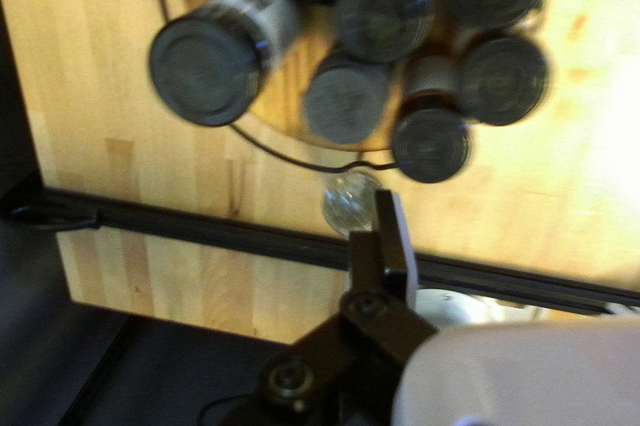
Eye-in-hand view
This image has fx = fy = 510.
> Check whether the small spice jar at pixel x=347, y=92 measures more than 0.08 m from side to side. Answer yes or no.
No.
> Work out how far the labelled jar at pixel x=383, y=10 is from the camera's viewpoint. In meters, please.
0.230
